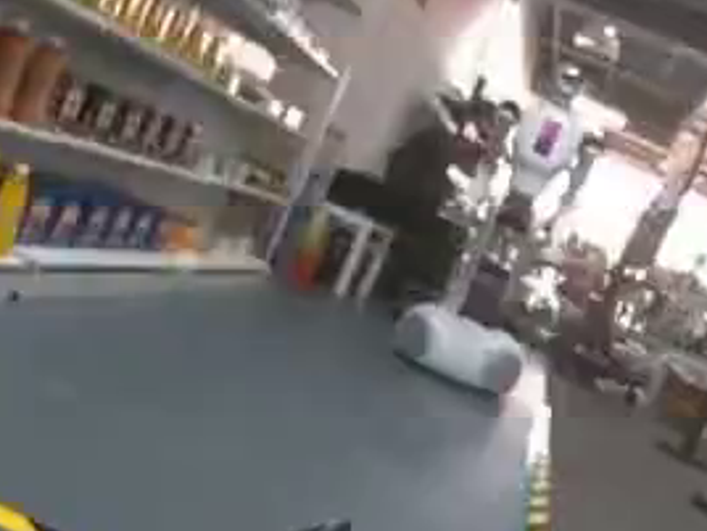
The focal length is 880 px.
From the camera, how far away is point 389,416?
2795 mm

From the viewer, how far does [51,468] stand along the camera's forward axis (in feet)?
4.947

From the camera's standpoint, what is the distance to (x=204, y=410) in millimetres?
2146

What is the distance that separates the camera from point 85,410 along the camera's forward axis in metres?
1.853

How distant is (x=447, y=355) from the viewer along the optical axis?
3.833 meters

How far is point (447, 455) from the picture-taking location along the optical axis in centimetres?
258.2

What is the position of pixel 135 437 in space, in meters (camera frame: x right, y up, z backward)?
(-0.418, -0.339, -1.795)

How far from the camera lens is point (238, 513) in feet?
5.209

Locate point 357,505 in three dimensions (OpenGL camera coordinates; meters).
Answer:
(0.012, -0.505, -1.838)

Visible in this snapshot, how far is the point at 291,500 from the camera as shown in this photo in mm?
1745

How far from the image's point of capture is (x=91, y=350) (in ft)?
7.673
